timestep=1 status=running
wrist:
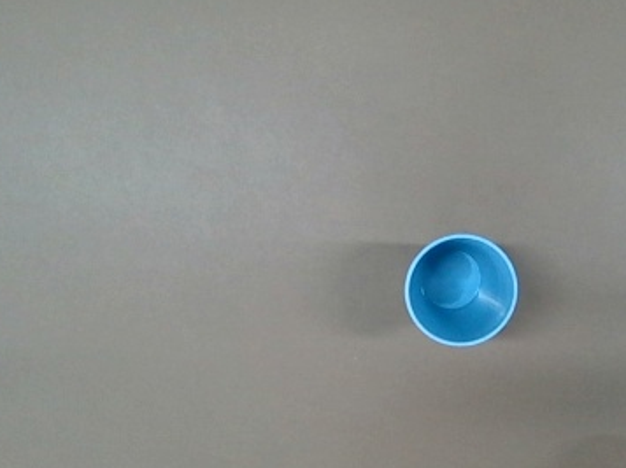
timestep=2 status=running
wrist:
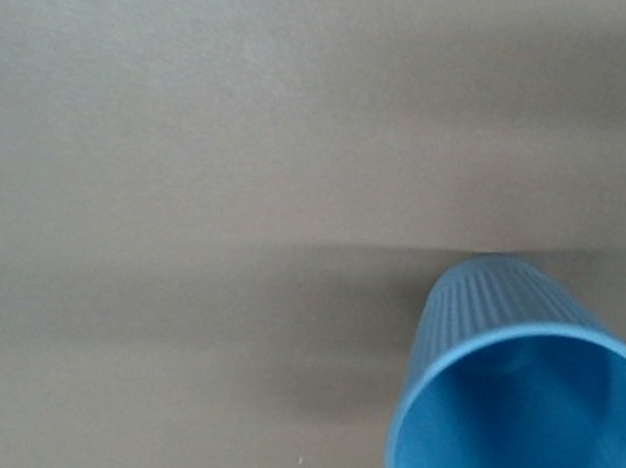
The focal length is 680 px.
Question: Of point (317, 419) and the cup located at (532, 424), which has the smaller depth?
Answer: The cup located at (532, 424).

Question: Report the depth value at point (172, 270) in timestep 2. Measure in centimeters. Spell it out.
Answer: Twenty-nine centimetres.

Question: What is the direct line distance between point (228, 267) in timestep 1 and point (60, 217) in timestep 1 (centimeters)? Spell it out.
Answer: Fifteen centimetres.

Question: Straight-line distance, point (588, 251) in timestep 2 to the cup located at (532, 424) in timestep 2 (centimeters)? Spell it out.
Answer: Eight centimetres.

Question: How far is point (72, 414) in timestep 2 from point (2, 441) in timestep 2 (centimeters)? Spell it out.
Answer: Four centimetres.

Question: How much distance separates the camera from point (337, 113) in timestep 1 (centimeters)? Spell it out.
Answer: Sixty-one centimetres.

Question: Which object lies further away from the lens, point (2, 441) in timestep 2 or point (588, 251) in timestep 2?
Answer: Point (2, 441) in timestep 2.

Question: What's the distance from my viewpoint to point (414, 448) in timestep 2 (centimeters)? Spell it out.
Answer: Twenty centimetres.

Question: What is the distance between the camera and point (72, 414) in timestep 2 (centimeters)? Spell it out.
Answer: Thirty-one centimetres.

